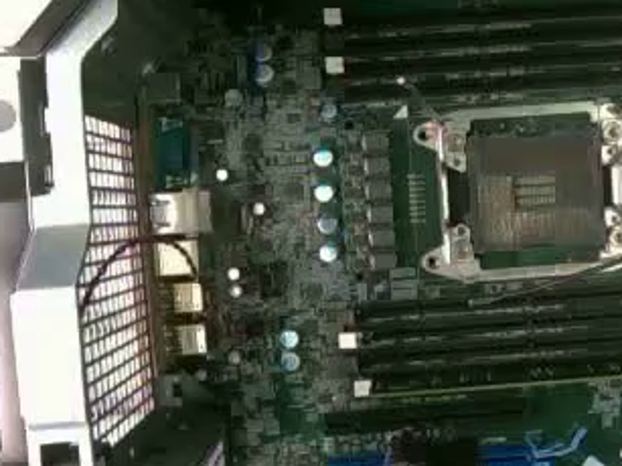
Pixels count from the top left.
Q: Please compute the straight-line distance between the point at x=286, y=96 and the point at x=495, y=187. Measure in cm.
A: 9.8
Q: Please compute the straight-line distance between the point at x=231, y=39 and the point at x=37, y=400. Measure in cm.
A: 19.2
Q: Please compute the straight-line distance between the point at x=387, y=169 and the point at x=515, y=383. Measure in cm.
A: 10.4
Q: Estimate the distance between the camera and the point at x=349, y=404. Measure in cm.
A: 35.0
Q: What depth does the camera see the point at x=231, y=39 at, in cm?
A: 34.9
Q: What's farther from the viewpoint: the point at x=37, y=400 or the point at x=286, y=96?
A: point at x=286, y=96
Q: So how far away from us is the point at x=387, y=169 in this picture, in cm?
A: 34.2
